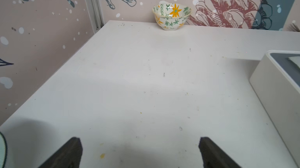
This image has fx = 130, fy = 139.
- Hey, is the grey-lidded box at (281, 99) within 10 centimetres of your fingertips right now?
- no
